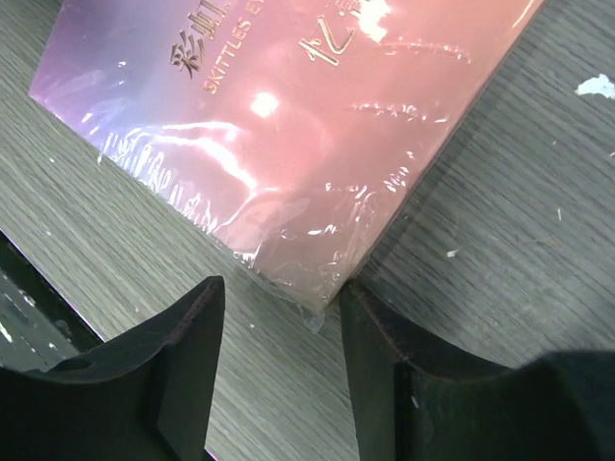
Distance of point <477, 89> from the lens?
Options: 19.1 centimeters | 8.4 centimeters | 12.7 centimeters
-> 12.7 centimeters
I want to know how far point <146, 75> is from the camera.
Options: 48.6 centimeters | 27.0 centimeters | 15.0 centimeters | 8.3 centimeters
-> 15.0 centimeters
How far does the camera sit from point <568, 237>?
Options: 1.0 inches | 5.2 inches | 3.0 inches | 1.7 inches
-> 5.2 inches
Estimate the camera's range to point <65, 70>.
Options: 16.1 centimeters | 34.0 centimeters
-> 16.1 centimeters
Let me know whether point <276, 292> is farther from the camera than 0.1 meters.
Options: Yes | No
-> Yes
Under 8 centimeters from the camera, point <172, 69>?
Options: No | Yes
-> No
